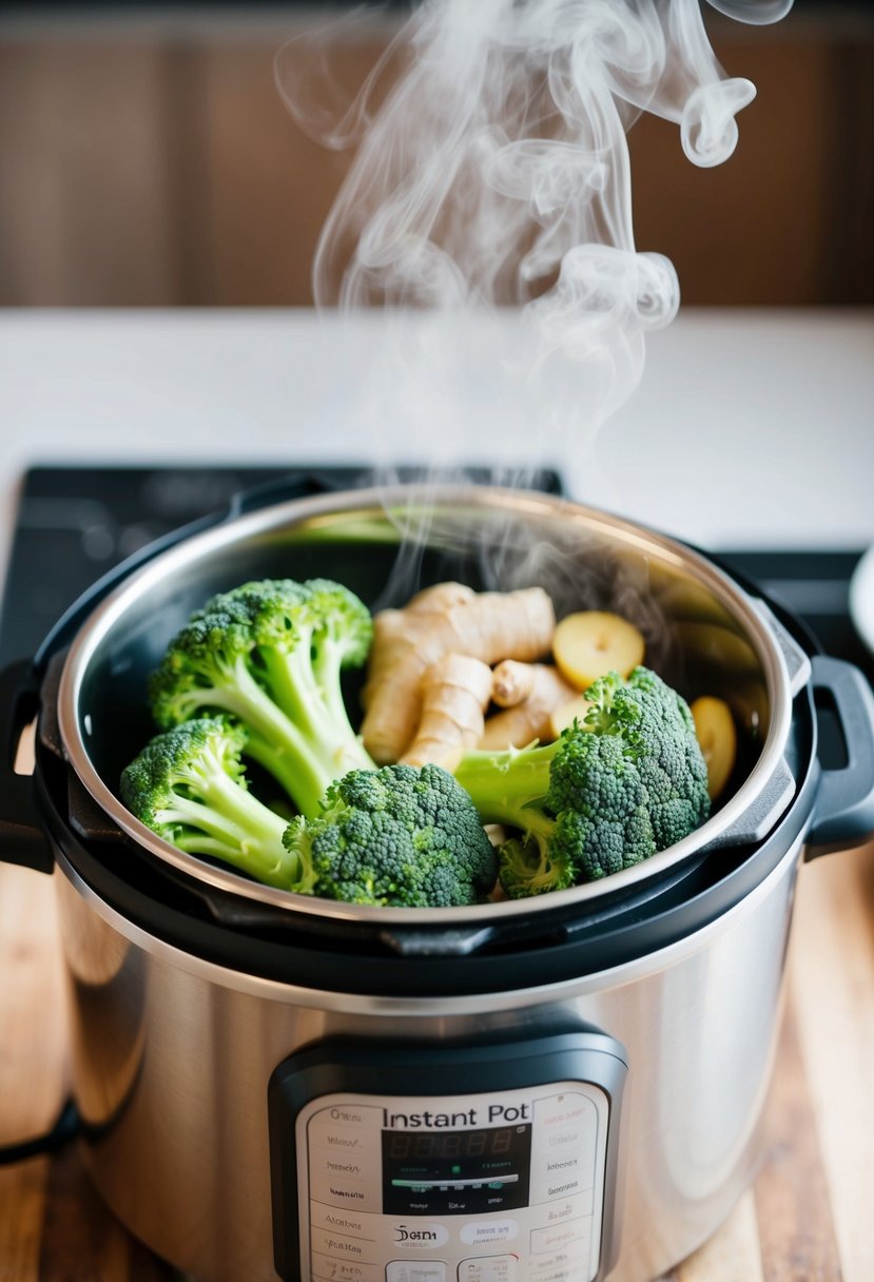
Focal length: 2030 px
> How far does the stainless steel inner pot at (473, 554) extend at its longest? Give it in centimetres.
Estimated 24.4 cm.
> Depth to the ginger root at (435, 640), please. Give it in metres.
0.681 m, roughly.
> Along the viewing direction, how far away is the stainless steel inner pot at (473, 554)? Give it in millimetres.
713 mm or so.
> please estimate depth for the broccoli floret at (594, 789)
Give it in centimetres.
The camera is 57.3 cm from the broccoli floret at (594, 789).
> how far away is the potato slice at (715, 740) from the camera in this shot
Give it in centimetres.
It's about 65.6 cm away.
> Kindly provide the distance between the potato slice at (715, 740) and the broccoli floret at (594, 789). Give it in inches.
They're about 3.7 in apart.
